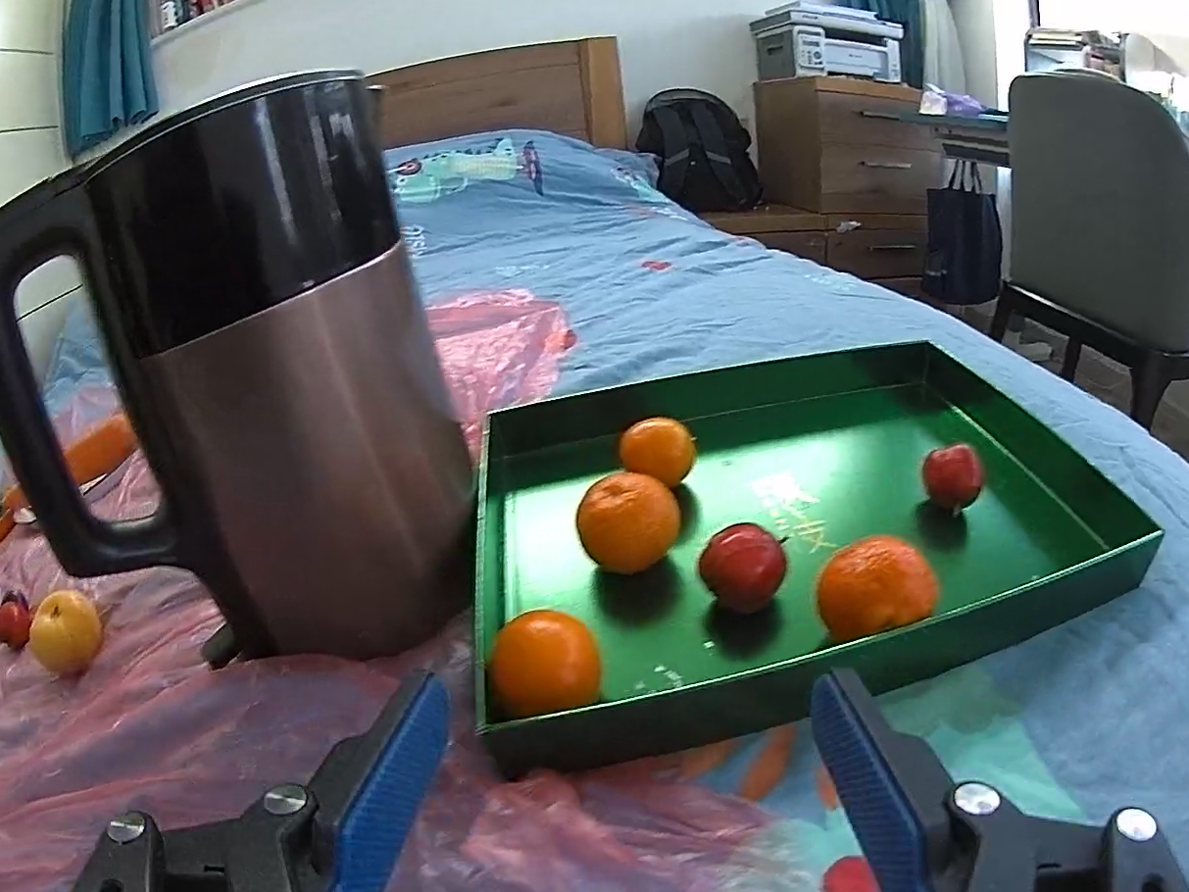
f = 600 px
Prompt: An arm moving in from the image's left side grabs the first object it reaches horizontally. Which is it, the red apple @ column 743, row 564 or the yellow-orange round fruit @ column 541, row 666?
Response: The yellow-orange round fruit

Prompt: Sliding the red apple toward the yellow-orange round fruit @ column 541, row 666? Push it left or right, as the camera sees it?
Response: Left

